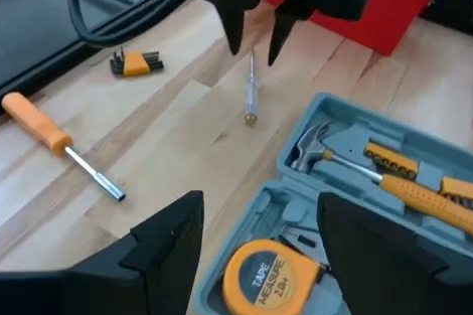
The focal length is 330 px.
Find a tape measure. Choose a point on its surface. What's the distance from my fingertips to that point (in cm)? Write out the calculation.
Where the fingertips would meet: pixel (267, 205), depth ≈ 11.0 cm
Tape measure: pixel (271, 275), depth ≈ 22.6 cm
Ahead = object depth - fingertip depth = 22.6 - 11.0 = 11.6 cm
Right of the fingertips ≈ 1.3 cm
Down from the fingertips ≈ 6.9 cm
Straight-line distance = √(ahead² + right² + down²) = √(11.6² + 1.3² + 6.9²) = 13.6 cm
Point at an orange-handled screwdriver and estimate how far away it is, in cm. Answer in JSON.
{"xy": [34, 121], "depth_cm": 30.4}
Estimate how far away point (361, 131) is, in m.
0.330
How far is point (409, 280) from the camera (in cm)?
6.2
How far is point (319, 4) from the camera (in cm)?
26.0
